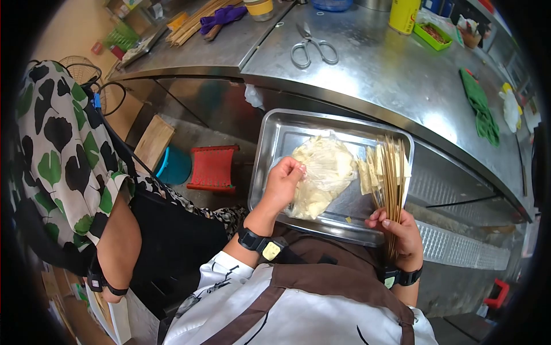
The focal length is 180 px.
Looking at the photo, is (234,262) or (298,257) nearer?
(234,262)

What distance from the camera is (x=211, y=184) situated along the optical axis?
2.888ft

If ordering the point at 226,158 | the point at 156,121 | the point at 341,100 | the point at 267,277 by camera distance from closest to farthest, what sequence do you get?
the point at 267,277
the point at 341,100
the point at 226,158
the point at 156,121

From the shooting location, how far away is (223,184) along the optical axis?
0.861 m

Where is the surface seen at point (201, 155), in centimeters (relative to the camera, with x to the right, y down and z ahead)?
(-41.8, -6.5, 92.1)

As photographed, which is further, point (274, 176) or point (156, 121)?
point (156, 121)

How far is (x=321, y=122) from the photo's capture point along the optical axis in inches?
18.41

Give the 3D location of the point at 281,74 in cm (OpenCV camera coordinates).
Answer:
(1.0, -21.1, 36.5)

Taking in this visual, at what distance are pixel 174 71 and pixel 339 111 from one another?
59.4 centimetres

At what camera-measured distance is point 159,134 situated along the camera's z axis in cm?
99.0

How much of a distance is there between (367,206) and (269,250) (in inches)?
10.76

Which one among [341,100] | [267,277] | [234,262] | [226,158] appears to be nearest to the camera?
[267,277]

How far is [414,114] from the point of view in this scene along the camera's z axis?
0.277m

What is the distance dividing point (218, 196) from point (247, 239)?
0.902 metres

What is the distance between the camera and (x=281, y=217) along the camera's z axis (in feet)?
1.516

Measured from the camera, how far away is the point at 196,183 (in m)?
0.904

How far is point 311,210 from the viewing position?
0.391m

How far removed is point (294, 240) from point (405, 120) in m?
0.397

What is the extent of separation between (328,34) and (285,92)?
21.9 cm

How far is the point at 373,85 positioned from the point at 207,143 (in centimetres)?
120.8

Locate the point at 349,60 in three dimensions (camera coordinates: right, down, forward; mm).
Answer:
(171, -251, 340)

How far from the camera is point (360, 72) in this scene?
0.327 meters
